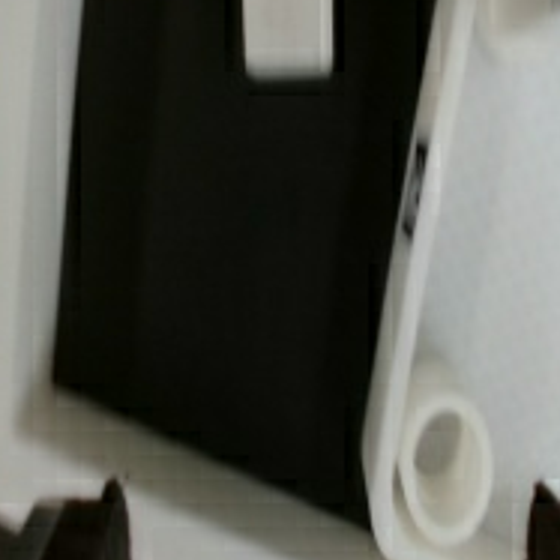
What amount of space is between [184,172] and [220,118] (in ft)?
0.065

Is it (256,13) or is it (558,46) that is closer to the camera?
(256,13)

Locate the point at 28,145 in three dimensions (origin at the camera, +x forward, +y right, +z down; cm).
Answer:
(17.6, -9.1, -2.7)

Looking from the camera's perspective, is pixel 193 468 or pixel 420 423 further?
pixel 193 468

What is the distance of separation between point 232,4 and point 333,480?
12.0 centimetres

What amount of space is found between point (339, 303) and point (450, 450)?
0.057 m

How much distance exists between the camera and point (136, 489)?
0.613 ft

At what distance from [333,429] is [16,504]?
4.99 inches

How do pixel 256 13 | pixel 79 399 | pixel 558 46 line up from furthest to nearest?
pixel 79 399
pixel 558 46
pixel 256 13

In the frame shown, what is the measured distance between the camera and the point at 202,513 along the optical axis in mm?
187

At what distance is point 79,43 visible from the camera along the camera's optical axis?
0.195m

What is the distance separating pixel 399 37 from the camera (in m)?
0.186

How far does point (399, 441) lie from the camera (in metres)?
0.176

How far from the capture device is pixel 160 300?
0.671 feet

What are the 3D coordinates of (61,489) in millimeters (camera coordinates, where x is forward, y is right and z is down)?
(190, -85, 46)

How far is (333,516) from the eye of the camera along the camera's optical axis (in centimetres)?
20.9

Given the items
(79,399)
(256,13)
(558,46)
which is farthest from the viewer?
(79,399)

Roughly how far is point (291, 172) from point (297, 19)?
1.70 inches

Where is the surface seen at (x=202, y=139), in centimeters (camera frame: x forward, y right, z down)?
(19.6, -3.2, -3.3)

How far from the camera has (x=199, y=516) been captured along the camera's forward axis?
0.185 metres

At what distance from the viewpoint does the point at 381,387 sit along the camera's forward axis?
0.607 ft

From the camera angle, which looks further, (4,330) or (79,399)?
(79,399)

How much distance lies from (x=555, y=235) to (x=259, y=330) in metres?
0.123
